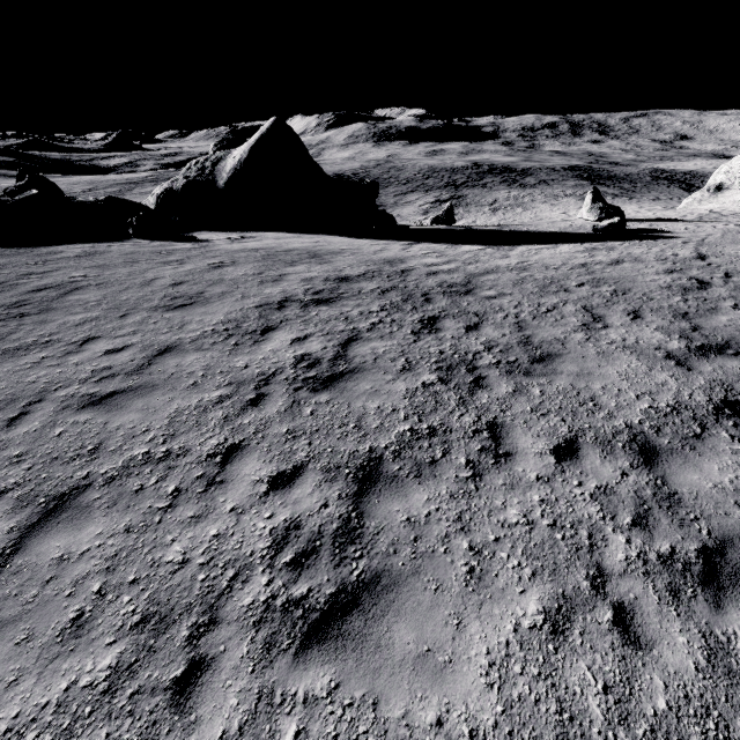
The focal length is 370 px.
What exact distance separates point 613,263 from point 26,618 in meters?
16.1

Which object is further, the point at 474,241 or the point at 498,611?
the point at 474,241

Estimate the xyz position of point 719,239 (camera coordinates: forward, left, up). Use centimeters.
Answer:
(1477, -1397, 519)

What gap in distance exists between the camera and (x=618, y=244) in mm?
15188

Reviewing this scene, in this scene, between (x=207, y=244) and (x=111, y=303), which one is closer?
(x=111, y=303)

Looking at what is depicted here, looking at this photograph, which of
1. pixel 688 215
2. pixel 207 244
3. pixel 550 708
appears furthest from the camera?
pixel 688 215

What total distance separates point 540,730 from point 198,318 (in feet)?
32.2

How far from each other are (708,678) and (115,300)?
1362 cm

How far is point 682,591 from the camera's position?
3.82 metres

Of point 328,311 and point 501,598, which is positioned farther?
point 328,311

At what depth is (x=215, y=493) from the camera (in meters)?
5.04

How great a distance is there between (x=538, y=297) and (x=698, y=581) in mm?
7857

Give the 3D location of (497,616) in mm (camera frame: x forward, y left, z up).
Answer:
(3676, -1269, -2452)

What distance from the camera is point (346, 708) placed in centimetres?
312

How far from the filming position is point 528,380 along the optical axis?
22.9 ft

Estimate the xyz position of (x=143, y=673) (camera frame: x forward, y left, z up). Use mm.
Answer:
(3369, 2058, -2764)

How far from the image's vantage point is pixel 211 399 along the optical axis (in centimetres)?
675

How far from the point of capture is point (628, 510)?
464 cm

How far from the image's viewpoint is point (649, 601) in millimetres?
3750

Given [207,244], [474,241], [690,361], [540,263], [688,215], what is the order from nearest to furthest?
[690,361]
[540,263]
[207,244]
[474,241]
[688,215]

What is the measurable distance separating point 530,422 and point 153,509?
5.66 meters

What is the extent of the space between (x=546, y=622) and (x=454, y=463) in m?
2.13

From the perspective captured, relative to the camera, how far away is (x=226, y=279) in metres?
12.1
